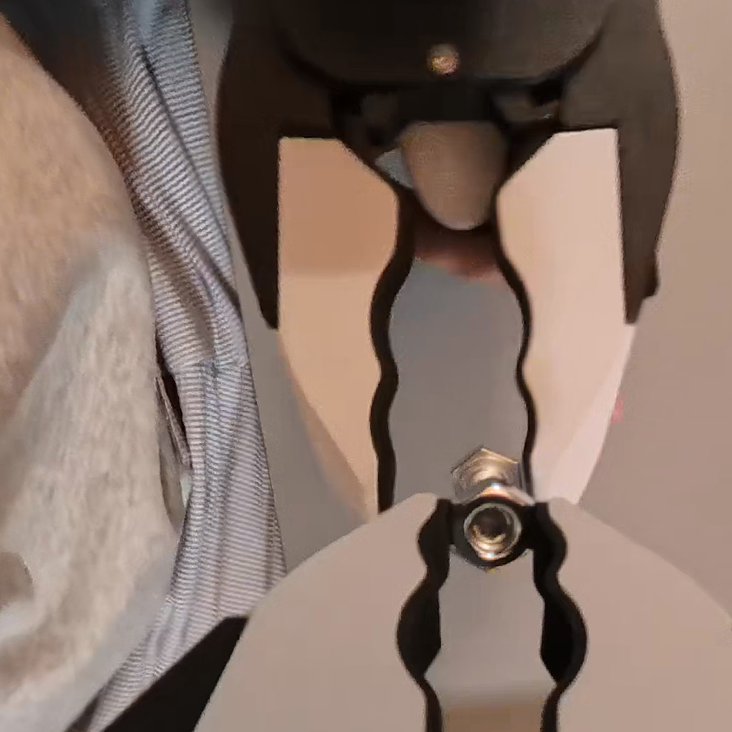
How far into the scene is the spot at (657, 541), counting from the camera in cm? 28.8
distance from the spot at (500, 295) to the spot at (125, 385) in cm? 16.2
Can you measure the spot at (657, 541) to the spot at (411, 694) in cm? 24.9
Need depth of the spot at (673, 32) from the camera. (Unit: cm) 29.4
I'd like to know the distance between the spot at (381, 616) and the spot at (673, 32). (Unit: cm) 28.4
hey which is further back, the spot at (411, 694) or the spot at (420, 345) spot at (420, 345)
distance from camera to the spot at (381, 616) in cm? 9.2
